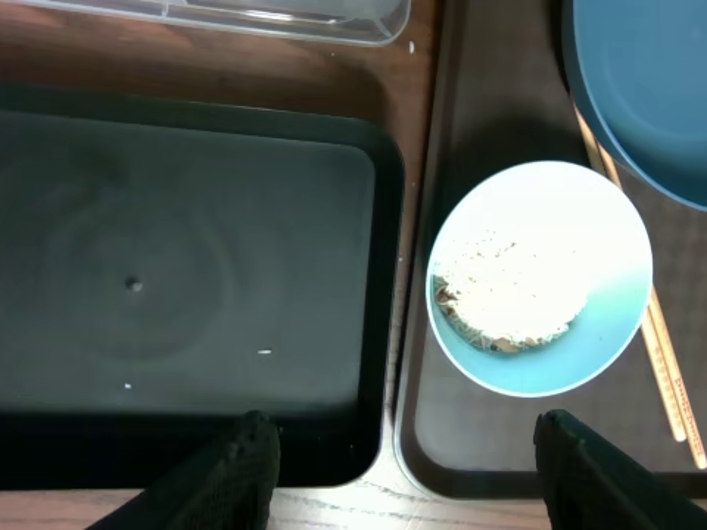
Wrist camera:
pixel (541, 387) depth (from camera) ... 9.5 in
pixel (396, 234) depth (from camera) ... 9.6 in
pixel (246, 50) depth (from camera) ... 9.8 in
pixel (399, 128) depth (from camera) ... 10.2 in
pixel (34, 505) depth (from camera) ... 11.3 in
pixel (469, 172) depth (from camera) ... 10.4 in
